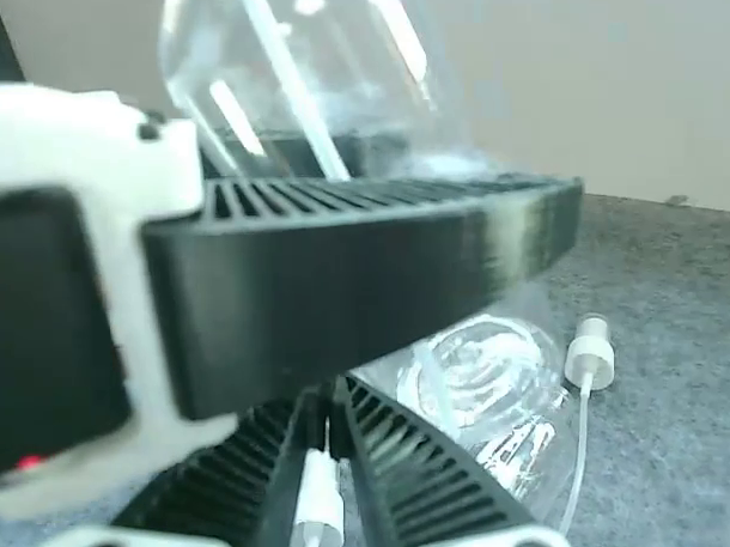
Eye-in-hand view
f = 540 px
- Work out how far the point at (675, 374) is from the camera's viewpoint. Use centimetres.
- 27.2 centimetres
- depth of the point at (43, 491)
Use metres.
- 0.065 metres
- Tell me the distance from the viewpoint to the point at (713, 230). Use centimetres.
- 37.1 centimetres
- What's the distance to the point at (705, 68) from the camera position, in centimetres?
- 35.3 centimetres
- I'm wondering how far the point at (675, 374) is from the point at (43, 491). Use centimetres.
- 28.6 centimetres
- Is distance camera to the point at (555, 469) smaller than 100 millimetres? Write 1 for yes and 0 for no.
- 0
